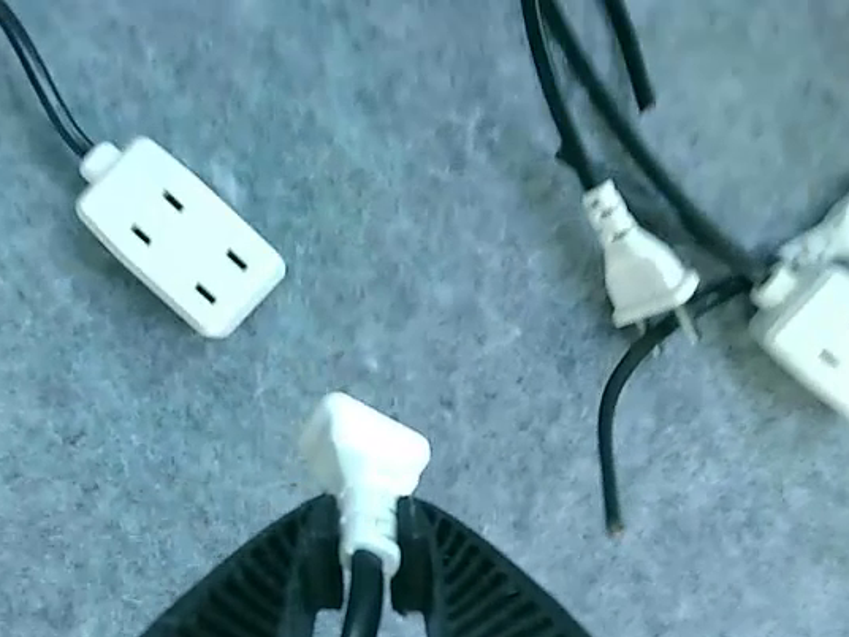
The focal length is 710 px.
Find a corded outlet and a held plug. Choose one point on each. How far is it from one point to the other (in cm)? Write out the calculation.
Corded outlet: at (181, 238), depth ≈ 18.4 cm
Held plug: at (363, 449), depth ≈ 12.9 cm
Gap in the image plane ≈ 7.1 cm
Depth gap = 18.4 - 12.9 = 5.5 cm
Total distance = √(gap in the image plane² + depth gap²) = √(7.1² + 5.5²) = 9.0 cm
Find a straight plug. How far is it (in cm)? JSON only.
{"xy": [639, 270], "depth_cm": 20.1}
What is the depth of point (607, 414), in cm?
21.5
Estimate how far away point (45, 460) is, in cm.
20.1
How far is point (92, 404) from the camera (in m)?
0.201
